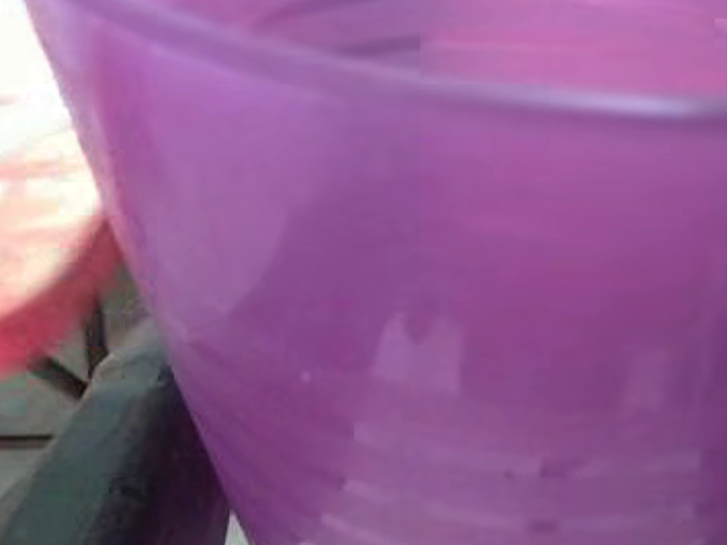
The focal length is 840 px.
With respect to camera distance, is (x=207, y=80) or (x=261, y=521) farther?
(x=261, y=521)

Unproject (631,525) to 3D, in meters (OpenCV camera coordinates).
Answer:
(0.020, 0.019, 0.060)

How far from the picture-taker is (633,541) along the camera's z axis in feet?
0.20

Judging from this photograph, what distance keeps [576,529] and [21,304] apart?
9.12 inches

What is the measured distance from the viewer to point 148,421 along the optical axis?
2.71 inches

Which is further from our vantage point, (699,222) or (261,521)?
(261,521)

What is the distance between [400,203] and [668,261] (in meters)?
0.02

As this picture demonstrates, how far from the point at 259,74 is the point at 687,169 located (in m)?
0.03

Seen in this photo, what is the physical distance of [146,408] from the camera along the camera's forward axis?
70mm

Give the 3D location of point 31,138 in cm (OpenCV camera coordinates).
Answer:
(-12.7, -5.1, 33.1)

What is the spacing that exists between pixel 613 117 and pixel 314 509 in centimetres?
3.8

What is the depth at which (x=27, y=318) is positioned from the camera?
26.1 cm

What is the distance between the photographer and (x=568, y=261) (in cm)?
5.2

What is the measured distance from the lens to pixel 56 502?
2.40 inches

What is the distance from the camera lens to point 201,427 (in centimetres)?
7.1

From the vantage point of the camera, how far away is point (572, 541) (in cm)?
6.0

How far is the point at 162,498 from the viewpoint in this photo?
6.5 centimetres

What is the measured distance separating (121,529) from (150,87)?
1.22 inches

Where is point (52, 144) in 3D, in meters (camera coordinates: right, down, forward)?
(-0.117, -0.048, 0.324)

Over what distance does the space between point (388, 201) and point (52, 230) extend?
237mm
